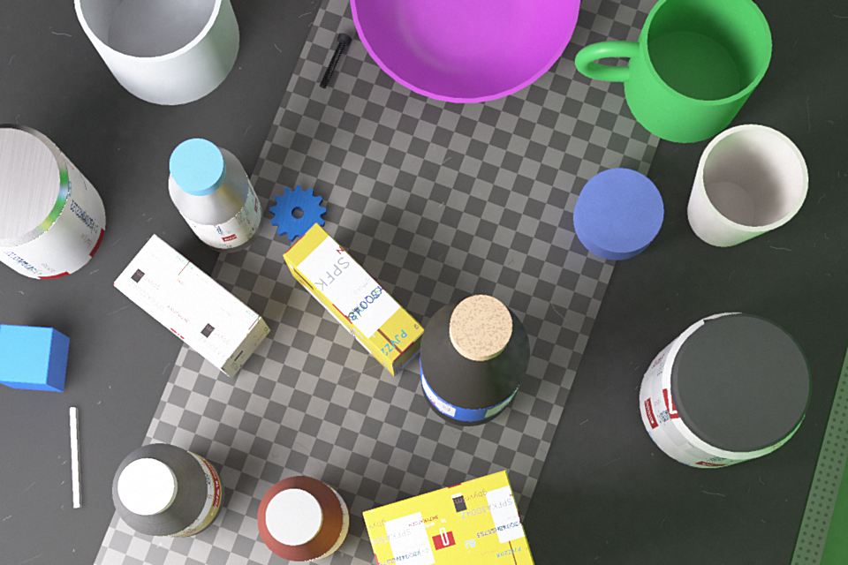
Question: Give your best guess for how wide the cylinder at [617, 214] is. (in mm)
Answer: Around 54 millimetres across.

